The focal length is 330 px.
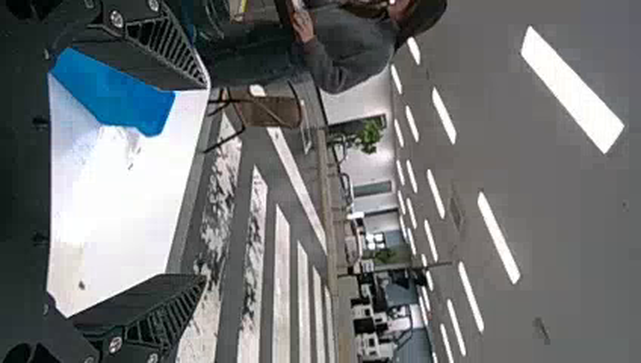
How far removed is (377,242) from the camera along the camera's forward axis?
31.741 ft

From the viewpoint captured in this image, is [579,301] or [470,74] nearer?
[579,301]

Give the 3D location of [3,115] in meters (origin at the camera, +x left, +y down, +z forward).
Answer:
(0.091, -0.018, 0.092)

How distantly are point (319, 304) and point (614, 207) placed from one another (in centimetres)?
406.8

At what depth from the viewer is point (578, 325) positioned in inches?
113.22

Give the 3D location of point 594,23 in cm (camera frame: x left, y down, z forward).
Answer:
(-169.1, -98.4, 204.8)

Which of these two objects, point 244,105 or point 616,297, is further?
point 616,297

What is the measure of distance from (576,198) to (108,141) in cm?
310.5

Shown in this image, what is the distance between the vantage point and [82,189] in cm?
41.6

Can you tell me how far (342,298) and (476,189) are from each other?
3.543m

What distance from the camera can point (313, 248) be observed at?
561.7cm

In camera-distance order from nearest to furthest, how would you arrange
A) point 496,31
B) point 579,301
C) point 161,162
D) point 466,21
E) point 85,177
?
point 85,177
point 161,162
point 579,301
point 496,31
point 466,21

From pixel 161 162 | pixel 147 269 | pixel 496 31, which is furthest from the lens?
pixel 496 31

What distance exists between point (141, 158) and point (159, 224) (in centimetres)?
11.5

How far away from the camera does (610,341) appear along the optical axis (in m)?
2.498

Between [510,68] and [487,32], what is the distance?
63.0cm

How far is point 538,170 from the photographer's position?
3.053 metres

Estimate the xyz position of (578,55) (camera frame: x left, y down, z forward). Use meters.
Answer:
(-1.734, -0.858, 2.234)

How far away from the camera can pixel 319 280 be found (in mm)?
5584

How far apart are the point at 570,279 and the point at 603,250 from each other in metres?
0.622

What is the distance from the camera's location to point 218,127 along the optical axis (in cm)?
270.0

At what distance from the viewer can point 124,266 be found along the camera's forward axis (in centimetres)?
46.2
